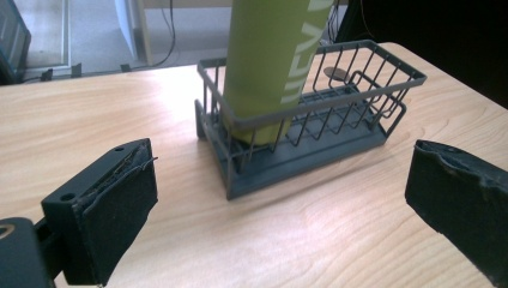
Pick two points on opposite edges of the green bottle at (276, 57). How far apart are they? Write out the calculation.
Actual size ≈ 6.3 cm
Opposite edges: (228, 53), (310, 61)
Size in pixels = √((310 - 228)² + (61 - 53)²) = 82 px
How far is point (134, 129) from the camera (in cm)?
31.1
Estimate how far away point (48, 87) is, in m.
0.342
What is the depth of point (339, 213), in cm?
26.8
